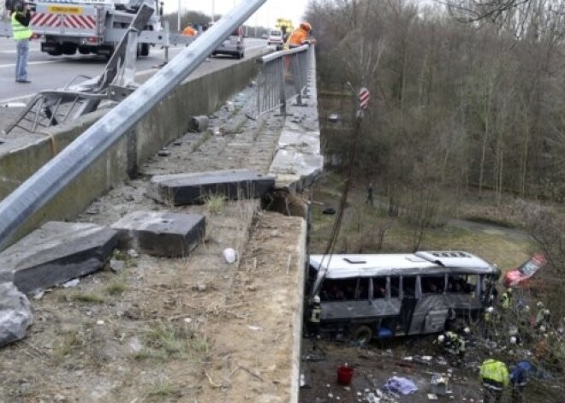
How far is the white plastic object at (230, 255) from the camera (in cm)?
392.4
